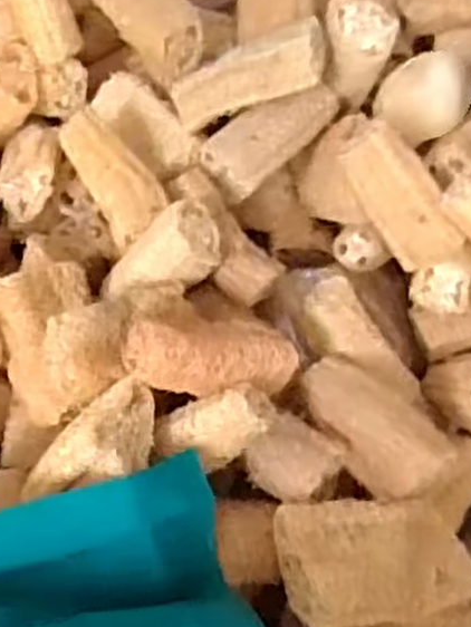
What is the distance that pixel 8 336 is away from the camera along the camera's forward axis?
0.62 m

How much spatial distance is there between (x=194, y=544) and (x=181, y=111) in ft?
1.19

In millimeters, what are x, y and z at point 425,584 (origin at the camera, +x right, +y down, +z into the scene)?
(125, 178, 537)

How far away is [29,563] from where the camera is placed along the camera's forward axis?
0.49 meters

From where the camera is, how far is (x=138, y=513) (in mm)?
528

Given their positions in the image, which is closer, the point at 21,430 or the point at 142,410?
the point at 142,410

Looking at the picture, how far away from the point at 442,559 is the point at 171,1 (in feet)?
1.54

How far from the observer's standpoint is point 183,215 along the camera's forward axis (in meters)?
0.64

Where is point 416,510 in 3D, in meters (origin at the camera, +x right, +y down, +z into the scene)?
(0.126, 0.137, 0.574)

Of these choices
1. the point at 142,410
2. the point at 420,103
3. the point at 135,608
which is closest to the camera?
the point at 135,608

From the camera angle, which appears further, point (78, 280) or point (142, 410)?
point (78, 280)

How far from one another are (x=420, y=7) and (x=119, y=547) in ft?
1.74

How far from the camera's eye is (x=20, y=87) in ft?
2.37

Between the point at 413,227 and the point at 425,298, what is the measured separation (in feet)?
0.24

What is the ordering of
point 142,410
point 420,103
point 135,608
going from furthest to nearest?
1. point 420,103
2. point 142,410
3. point 135,608

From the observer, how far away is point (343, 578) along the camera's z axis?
52.3 cm

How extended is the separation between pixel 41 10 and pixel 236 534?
45.7 centimetres

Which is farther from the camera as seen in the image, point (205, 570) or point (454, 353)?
point (454, 353)

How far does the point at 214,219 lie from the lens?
2.208ft

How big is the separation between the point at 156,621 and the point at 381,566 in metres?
0.15

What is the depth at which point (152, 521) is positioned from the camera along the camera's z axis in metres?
0.53

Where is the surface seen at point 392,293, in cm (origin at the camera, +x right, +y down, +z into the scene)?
(13.9, -1.5, 76.8)

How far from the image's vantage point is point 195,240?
62.9 centimetres
